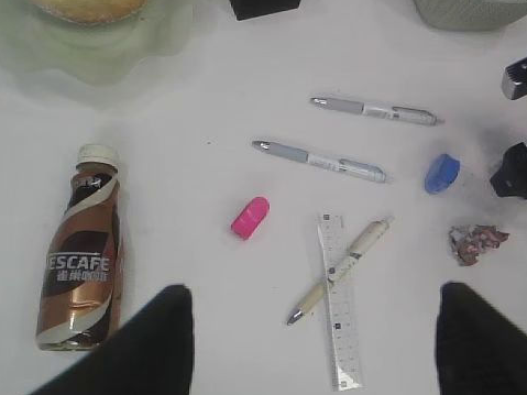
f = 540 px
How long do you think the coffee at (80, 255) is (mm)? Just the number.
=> 163
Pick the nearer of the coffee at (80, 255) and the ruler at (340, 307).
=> coffee
